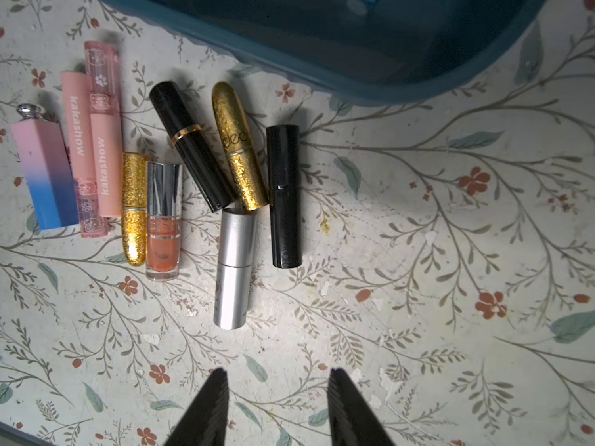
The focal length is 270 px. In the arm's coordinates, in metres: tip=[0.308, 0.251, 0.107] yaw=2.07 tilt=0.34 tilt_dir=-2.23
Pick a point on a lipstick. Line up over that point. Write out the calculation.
Lipstick: at (183, 129)
Spot straight below the gripper: (302, 287)
Gap right in the image ≈ -0.072 m
Gap up in the image ≈ 0.097 m
Image right, in the arm's axes = (cos(yaw), sin(yaw)) = (cos(2.07), sin(2.07)) = (-0.479, 0.878)
Image up, in the arm's axes = (-sin(yaw), cos(yaw)) = (-0.878, -0.479)
Move = gap right · image right + gap up · image up = -0.072 · (-0.479, 0.878) + 0.097 · (-0.878, -0.479) = (-0.051, -0.110) m
New position = tip + move = (0.308, 0.251) + (-0.051, -0.110) = (0.257, 0.141) m
Length of the move = √((-0.051)² + (-0.110)²) = 0.121 m
Lined up before the move (within 0.02 m)? 0.121 ≥ 0.02, so no
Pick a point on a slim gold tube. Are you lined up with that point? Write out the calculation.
Slim gold tube: at (226, 103)
Spot straight below the gripper: (302, 287)
Gap right in the image ≈ -0.045 m
Gap up in the image ≈ 0.111 m
Image right, in the arm's axes = (cos(yaw), sin(yaw)) = (cos(2.07), sin(2.07)) = (-0.479, 0.878)
Image up, in the arm's axes = (-sin(yaw), cos(yaw)) = (-0.878, -0.479)
Move = gap right · image right + gap up · image up = -0.045 · (-0.479, 0.878) + 0.111 · (-0.878, -0.479) = (-0.076, -0.093) m
New position = tip + move = (0.308, 0.251) + (-0.076, -0.093) = (0.232, 0.158) m
Length of the move = √((-0.076)² + (-0.093)²) = 0.120 m
Lined up (within 0.02 m)? 0.120 ≥ 0.02, so no
